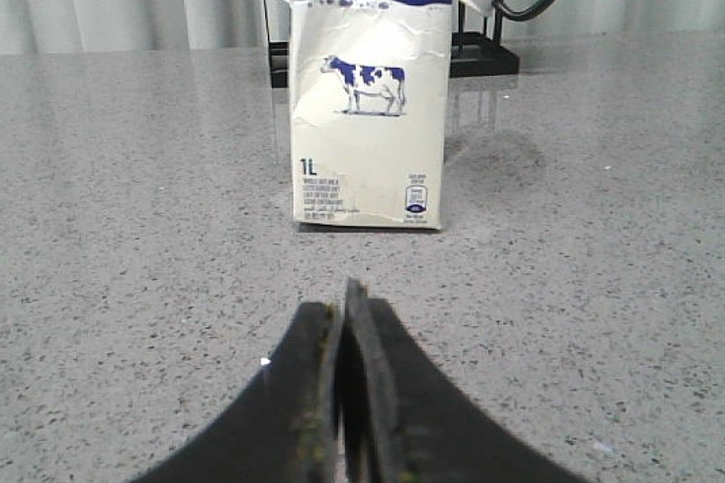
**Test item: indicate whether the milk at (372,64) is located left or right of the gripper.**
Confirmed: right.

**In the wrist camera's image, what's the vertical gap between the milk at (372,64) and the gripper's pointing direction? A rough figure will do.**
Should be 0.02 m up.

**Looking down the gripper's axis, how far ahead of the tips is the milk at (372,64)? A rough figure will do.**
About 0.20 m along the axis.

